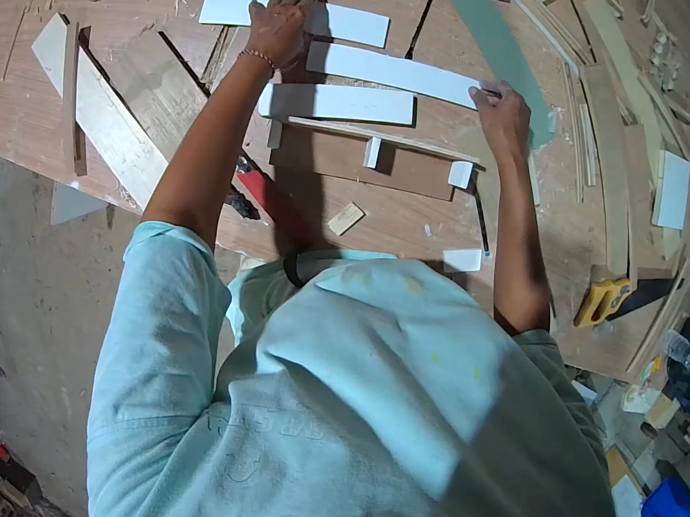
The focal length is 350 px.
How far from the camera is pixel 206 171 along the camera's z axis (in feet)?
0.915

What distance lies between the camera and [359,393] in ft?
0.722

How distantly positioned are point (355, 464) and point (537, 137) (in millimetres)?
514

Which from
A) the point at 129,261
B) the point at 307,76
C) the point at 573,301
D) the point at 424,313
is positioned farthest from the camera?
the point at 573,301

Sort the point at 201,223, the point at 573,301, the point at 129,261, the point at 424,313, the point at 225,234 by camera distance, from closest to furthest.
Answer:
the point at 129,261 < the point at 201,223 < the point at 424,313 < the point at 225,234 < the point at 573,301

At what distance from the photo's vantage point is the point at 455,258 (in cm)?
50.4

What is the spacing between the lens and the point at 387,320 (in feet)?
0.957

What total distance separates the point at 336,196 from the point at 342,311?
0.236 m

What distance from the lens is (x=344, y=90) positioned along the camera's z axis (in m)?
0.417

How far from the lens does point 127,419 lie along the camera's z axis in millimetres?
145

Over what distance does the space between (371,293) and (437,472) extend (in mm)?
175

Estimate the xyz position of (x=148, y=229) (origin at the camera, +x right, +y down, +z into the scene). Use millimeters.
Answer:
(-153, -23, 239)

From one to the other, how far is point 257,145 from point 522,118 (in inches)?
13.62

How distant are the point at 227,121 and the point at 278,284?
0.222 meters

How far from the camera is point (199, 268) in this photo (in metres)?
0.249

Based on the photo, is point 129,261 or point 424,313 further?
point 424,313

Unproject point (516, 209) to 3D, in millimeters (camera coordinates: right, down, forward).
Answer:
(192, -53, 350)

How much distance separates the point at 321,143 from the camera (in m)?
0.431

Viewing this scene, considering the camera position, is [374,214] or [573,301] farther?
[573,301]

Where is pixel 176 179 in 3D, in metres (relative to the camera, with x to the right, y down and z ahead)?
(-0.144, -0.068, 0.266)

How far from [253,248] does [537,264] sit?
375mm

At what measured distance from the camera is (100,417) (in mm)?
141
